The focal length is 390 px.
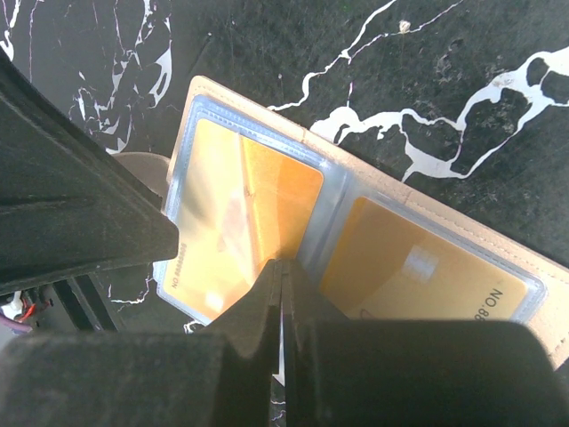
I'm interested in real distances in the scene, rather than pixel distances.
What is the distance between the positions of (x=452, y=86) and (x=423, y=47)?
1.5 cm

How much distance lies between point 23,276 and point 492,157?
0.460ft

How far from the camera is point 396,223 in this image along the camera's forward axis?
0.12m

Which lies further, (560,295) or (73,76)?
(73,76)

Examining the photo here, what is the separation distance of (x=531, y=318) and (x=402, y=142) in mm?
63

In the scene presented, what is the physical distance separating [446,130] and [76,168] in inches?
4.36

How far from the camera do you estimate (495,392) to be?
30 mm

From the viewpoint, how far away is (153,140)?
187mm

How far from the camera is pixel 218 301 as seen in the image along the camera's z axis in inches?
6.81

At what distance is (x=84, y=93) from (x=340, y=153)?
6.20 inches

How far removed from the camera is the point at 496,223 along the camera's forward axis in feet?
0.36

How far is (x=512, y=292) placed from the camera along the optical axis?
107mm

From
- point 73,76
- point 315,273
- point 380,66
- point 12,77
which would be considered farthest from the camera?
point 73,76

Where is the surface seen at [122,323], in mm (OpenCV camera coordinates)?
(-102, 69, 242)

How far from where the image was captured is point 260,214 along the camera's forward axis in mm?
150

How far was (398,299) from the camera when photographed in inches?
4.89

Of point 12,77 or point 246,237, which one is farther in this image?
point 246,237

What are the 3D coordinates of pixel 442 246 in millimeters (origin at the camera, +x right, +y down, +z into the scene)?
(47, 10, 114)

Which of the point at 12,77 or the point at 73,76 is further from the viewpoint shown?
the point at 73,76

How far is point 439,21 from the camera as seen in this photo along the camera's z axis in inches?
4.27

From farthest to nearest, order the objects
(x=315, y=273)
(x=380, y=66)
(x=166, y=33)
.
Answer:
1. (x=166, y=33)
2. (x=315, y=273)
3. (x=380, y=66)

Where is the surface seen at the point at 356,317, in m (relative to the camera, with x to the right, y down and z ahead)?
(0.025, 0.036, 0.135)

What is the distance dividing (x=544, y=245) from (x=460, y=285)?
0.081 feet
